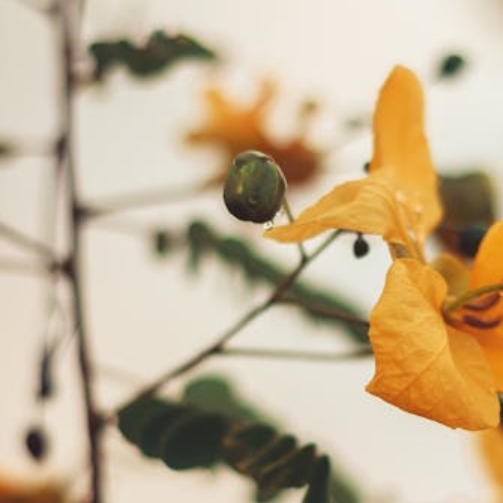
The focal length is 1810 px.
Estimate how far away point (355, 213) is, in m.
0.230
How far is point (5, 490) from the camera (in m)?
0.350
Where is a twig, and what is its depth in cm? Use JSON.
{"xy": [231, 329], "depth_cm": 24.8}
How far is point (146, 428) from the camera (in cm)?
26.5
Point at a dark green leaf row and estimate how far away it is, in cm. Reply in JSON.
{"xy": [237, 449], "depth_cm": 26.1}
